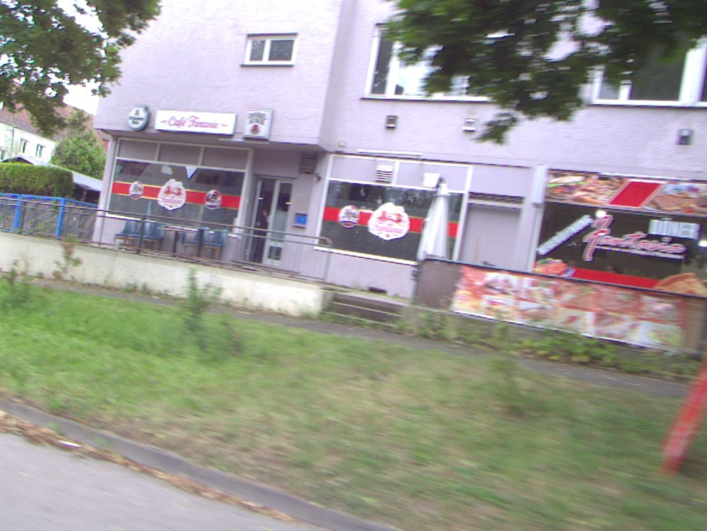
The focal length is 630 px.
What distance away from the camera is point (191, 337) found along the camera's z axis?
6.98 meters

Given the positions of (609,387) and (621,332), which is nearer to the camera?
(609,387)

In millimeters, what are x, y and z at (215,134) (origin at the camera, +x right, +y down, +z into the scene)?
(-3578, -3262, 15918)

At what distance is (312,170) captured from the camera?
16.1m

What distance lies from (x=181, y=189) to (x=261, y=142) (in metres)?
3.16

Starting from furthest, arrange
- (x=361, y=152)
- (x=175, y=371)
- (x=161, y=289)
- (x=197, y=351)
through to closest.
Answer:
(x=361, y=152)
(x=161, y=289)
(x=197, y=351)
(x=175, y=371)

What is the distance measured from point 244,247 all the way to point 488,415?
39.2 feet

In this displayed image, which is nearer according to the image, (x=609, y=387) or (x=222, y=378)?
(x=222, y=378)

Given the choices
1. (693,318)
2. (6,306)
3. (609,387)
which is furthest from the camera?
(693,318)

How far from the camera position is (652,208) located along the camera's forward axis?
43.9 feet

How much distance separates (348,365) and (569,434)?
2.27m

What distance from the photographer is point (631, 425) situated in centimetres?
577

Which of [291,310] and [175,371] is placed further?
[291,310]

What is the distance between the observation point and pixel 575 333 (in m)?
10.3

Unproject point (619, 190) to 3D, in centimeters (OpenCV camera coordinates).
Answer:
(527, -144, 1362)

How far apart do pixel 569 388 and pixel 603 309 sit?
12.8 ft

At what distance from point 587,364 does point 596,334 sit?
625mm

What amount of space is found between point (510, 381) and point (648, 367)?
15.2ft

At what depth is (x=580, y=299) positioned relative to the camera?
34.2ft

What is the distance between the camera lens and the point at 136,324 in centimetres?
730

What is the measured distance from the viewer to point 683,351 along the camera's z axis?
993 centimetres

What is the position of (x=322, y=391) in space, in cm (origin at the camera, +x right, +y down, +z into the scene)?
(-30, 113, 587)

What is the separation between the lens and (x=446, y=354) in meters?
8.78
